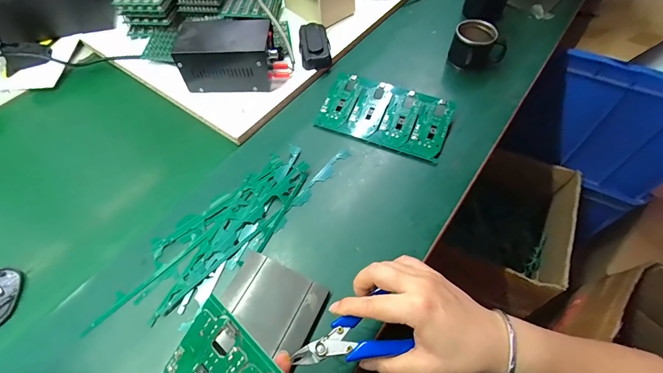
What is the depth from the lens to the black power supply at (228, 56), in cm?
52.5
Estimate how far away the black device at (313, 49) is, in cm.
58.5
